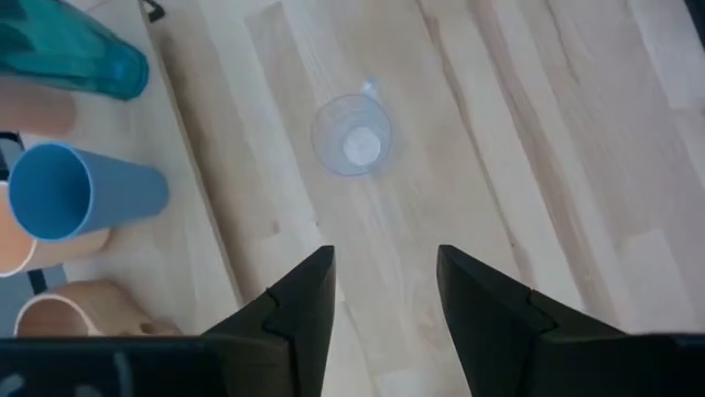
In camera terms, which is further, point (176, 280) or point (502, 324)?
point (176, 280)

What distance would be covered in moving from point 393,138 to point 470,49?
12.3cm

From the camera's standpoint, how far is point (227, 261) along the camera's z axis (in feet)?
1.253

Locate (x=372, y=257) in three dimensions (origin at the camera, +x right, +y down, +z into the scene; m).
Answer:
(0.019, 0.061, 0.395)

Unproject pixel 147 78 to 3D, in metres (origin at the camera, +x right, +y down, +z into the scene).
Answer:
(-0.226, -0.133, 0.383)

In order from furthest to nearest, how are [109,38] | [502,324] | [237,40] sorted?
1. [237,40]
2. [109,38]
3. [502,324]

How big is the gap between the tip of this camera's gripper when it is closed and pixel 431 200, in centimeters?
28.4

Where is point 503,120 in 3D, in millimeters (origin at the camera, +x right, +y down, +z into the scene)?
(155, -85, 371)

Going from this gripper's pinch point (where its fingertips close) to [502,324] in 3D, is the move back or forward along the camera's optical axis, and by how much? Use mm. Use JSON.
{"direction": "back", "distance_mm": 41}

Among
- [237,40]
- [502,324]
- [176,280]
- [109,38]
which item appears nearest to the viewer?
[502,324]

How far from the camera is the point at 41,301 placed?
0.343 metres

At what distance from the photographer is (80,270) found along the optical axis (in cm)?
40.2

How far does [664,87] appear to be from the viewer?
345 millimetres

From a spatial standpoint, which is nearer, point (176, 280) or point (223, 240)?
point (176, 280)

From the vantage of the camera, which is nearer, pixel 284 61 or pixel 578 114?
pixel 578 114

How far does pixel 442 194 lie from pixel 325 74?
0.186 meters

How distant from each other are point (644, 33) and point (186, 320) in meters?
0.553

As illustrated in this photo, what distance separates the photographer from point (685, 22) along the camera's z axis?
1.121 feet

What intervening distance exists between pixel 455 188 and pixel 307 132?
0.174m

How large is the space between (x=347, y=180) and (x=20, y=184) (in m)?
0.289

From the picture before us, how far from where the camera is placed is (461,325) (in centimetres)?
8.9

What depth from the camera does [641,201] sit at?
350mm

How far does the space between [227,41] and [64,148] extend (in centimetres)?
21.6

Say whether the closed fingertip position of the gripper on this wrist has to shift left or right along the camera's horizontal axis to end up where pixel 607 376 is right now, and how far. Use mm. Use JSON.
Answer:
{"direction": "right", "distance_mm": 22}

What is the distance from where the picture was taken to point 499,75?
0.370 meters

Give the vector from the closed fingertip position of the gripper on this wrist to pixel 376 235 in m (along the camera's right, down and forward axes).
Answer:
(0.013, 0.018, 0.285)

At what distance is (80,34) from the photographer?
0.991 feet
